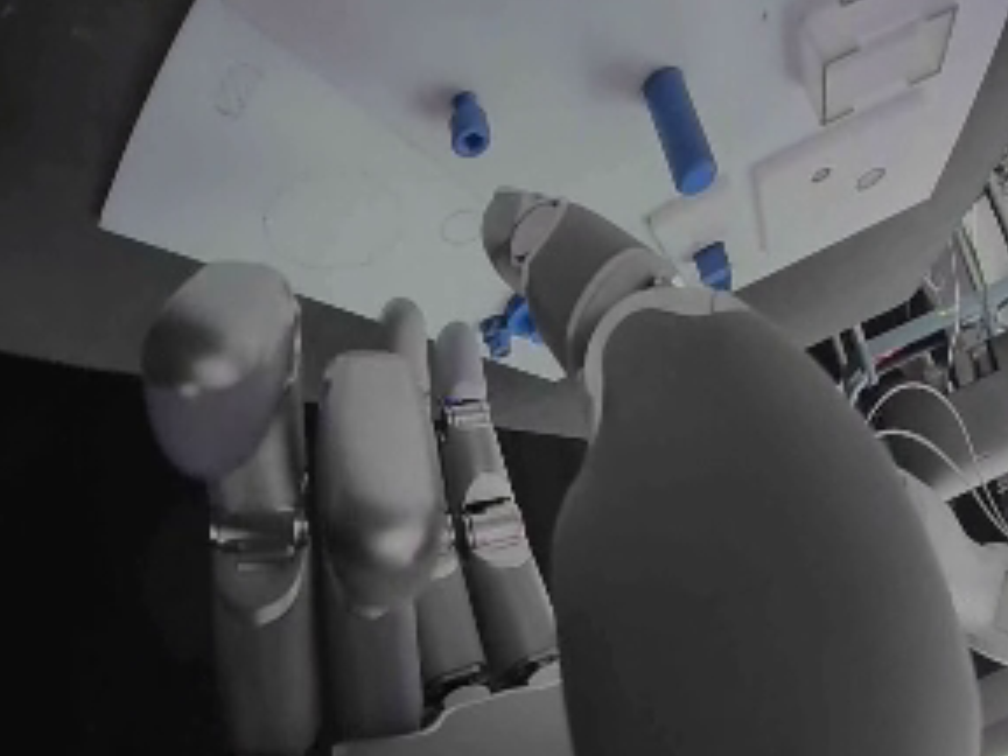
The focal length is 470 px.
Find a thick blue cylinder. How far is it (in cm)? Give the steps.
Pixel: (687, 148)
Edges: (661, 72), (701, 192)
Size in pixels = √((701 − 661)² + (192 − 72)²) = 126 px
Real size ≈ 3.9 cm
Distance = focal length × real size / size in pixels = 470 × 3.9 / 126 = 14.5 cm
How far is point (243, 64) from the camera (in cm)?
10.8
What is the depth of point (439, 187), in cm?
18.7
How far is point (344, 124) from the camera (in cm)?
14.3
